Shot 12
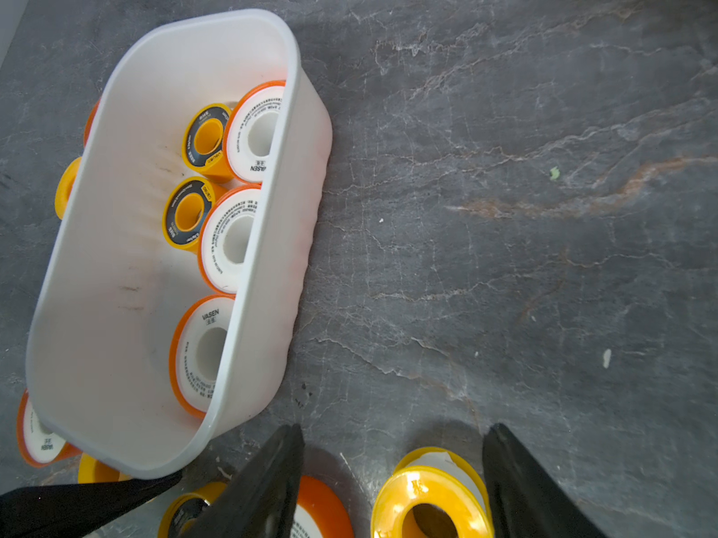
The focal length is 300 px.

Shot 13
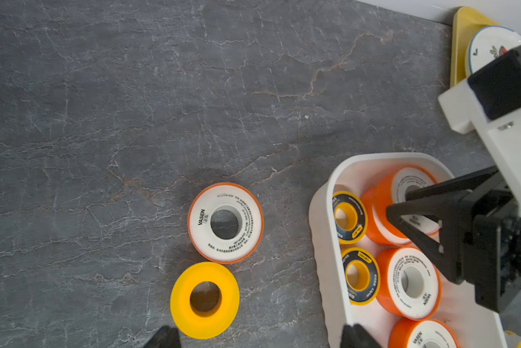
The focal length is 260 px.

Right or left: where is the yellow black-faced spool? right
